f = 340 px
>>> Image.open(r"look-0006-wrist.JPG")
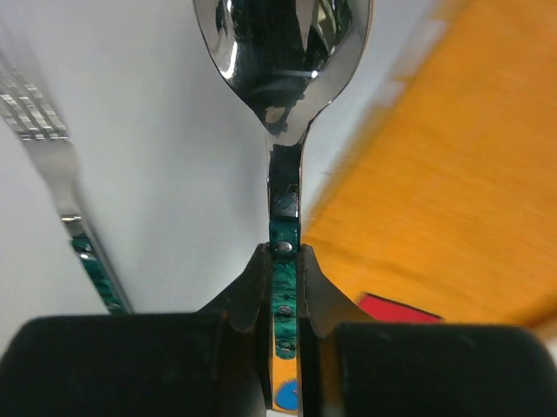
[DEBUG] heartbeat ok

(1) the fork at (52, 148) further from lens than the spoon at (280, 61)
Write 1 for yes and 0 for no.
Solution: 1
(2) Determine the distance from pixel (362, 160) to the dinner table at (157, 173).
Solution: roughly 4.3 inches
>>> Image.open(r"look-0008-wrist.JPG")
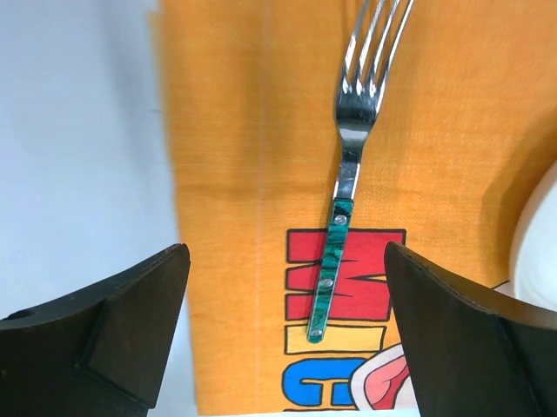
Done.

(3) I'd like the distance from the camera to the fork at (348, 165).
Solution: roughly 7.3 inches
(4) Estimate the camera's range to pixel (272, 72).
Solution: roughly 6.5 inches
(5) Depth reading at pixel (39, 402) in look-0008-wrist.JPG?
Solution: roughly 2.6 inches
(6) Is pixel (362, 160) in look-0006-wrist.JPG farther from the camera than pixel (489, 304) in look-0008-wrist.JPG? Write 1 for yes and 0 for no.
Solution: 1
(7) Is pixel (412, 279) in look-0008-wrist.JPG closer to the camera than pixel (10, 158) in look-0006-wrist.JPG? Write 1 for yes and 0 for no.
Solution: 1
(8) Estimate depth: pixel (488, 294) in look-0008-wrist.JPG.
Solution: roughly 3.5 inches
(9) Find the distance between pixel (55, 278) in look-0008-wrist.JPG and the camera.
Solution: roughly 8.4 inches
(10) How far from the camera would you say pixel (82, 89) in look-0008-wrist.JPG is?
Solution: roughly 6.5 inches
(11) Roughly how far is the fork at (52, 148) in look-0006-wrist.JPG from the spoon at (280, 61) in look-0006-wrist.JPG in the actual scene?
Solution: roughly 5.3 inches
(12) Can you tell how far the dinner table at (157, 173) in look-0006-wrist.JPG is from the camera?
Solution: roughly 7.1 inches
